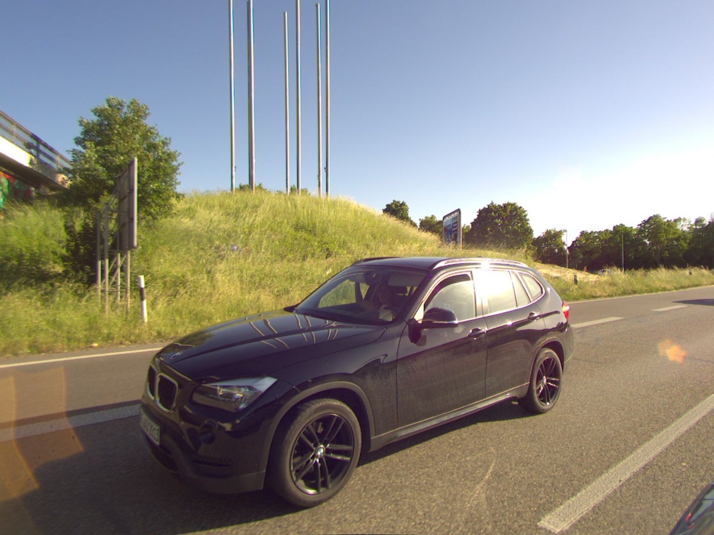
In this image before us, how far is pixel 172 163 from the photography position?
20.2 m

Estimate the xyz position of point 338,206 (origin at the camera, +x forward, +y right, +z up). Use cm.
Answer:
(3040, -128, 407)

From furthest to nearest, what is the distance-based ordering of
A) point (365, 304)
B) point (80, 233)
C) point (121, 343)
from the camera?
point (80, 233) → point (121, 343) → point (365, 304)

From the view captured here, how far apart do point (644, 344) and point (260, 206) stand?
77.0 feet

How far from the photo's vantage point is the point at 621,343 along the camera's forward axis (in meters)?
7.91

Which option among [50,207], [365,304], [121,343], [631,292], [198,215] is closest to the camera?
[365,304]

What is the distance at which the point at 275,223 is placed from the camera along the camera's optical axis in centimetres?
2371

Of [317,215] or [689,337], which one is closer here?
[689,337]

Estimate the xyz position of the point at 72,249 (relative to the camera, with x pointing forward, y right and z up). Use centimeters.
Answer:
(1120, -708, 42)

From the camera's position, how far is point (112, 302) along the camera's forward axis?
9553mm

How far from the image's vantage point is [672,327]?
9.94m

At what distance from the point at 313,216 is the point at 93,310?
1885cm

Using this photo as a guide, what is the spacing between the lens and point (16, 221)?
15.8m

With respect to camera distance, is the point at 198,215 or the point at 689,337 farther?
the point at 198,215

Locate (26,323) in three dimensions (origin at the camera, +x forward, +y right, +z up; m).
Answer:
(7.71, -5.65, -0.93)

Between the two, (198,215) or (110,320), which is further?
(198,215)

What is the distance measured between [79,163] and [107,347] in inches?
543

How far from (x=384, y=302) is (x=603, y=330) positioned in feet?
22.4

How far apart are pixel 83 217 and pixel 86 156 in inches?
373

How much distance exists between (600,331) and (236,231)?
17.2m

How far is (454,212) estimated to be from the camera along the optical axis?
58.9 m

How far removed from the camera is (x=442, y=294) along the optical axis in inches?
169

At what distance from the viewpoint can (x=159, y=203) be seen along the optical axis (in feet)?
65.0
